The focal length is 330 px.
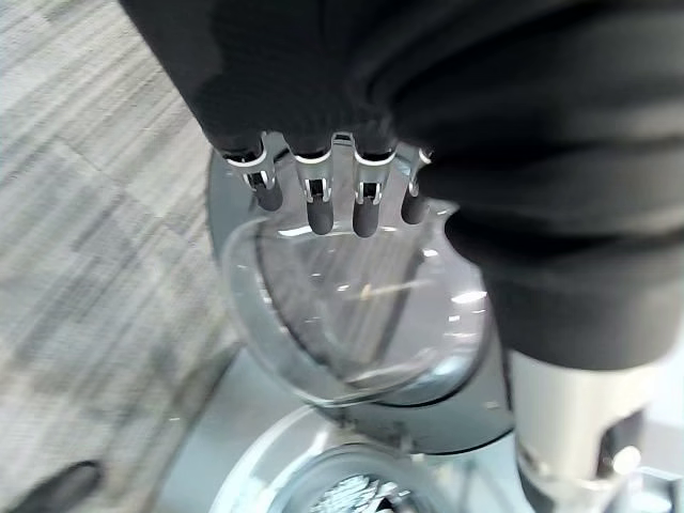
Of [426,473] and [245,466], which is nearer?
[426,473]

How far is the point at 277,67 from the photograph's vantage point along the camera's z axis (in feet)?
0.231

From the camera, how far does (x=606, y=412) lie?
70 millimetres

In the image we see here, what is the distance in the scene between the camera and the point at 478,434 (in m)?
0.347

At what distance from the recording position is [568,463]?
0.080m

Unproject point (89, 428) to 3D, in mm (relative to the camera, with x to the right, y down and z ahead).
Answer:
(-417, 245, 529)

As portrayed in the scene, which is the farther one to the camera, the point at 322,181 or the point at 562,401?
the point at 322,181

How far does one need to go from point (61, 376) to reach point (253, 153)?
1.898ft

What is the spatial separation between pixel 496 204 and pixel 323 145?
89 mm

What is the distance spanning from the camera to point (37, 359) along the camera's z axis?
48.2cm

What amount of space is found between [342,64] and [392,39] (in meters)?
0.013

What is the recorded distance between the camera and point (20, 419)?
467mm

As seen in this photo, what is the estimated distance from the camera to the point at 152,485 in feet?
1.975

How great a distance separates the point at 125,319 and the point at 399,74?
0.643m

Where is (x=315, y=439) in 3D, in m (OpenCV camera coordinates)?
(-0.049, 0.234, 0.471)

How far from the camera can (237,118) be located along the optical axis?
0.280 feet

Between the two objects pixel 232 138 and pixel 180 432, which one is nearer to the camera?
pixel 232 138

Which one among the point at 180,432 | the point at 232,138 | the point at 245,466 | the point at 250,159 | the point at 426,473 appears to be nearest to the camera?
the point at 232,138

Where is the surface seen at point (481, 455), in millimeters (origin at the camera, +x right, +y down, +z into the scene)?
(145, 200, 369)

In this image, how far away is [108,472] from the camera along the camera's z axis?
550 mm

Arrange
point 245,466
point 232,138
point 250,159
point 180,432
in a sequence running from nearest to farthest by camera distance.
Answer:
point 232,138 → point 250,159 → point 245,466 → point 180,432

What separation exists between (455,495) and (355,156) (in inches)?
14.84

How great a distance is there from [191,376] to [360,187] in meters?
0.635
